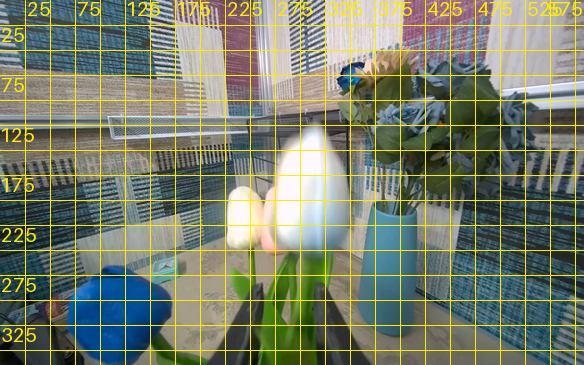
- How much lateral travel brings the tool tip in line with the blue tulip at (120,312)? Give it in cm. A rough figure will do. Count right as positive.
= -8
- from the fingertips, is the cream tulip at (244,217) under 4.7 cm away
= nope
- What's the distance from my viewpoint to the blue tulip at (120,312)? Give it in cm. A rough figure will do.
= 10
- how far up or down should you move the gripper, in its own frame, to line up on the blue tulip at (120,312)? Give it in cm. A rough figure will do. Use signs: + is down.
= 1
